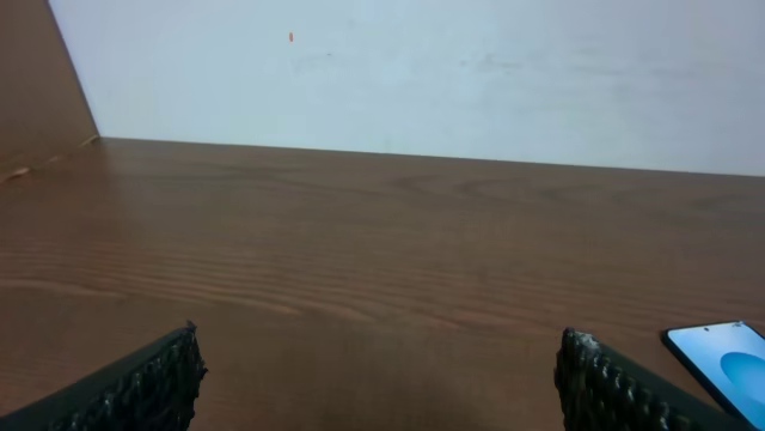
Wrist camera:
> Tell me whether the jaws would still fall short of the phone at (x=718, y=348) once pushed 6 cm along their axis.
yes
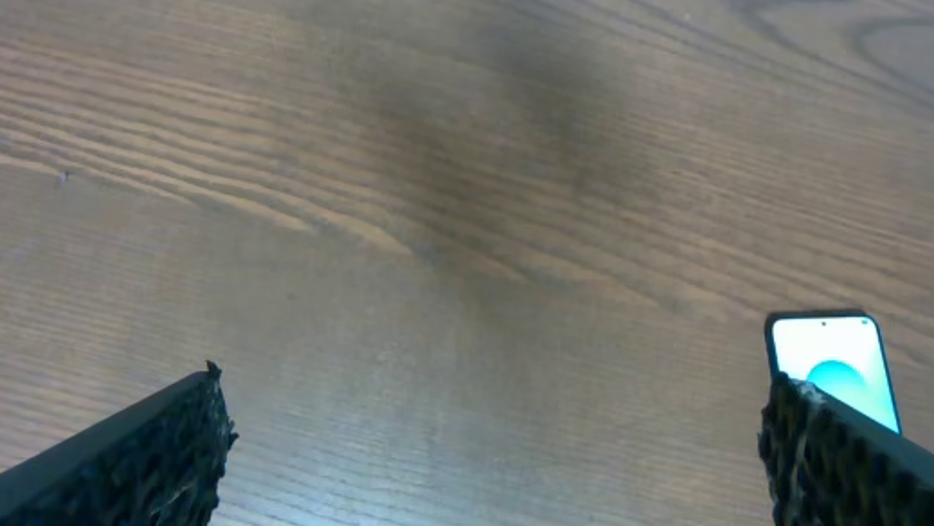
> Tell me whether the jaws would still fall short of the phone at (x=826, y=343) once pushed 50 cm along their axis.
no
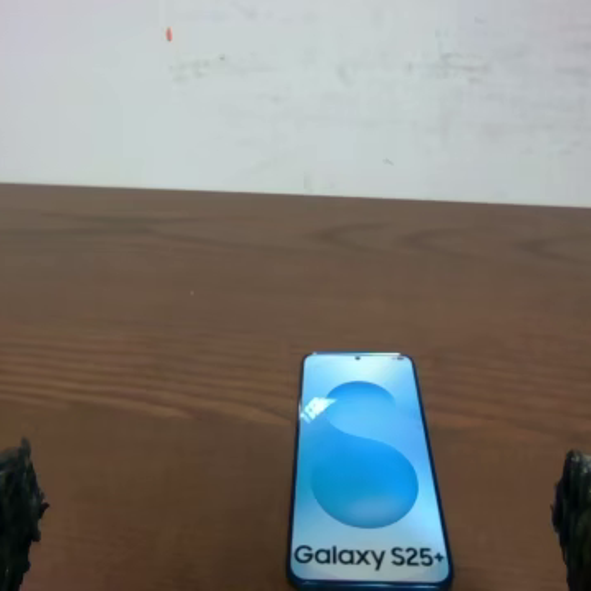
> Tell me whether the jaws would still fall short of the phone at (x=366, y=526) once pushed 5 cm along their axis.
yes
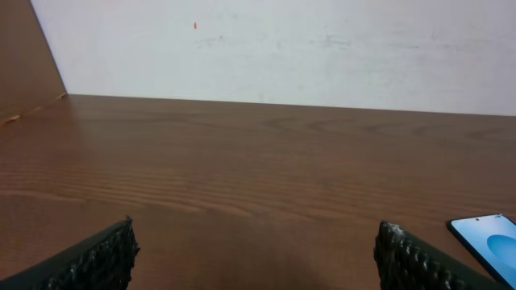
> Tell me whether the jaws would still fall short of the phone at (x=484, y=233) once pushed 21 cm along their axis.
no
